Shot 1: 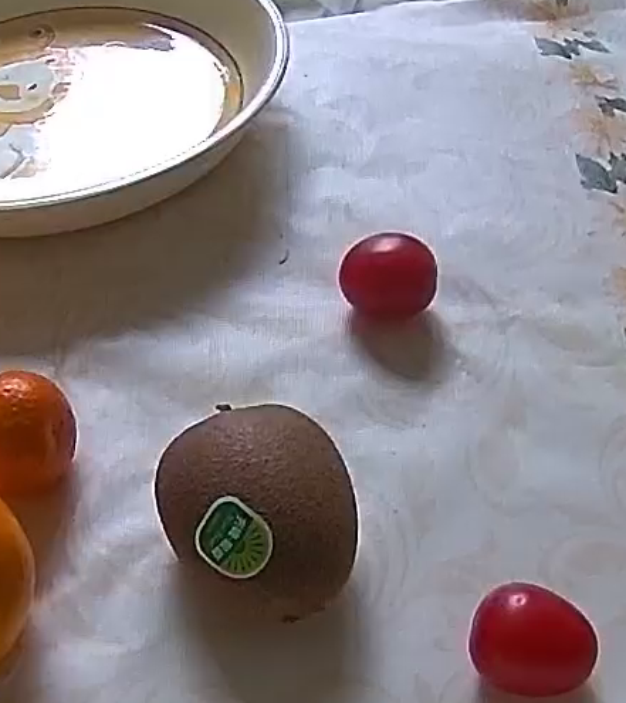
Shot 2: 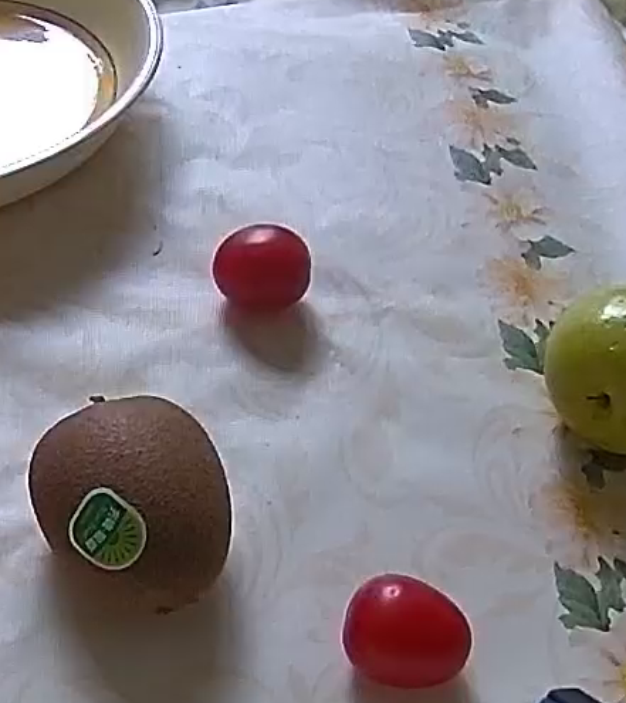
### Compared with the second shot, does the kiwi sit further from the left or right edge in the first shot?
Left

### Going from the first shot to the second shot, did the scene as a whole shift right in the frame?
No

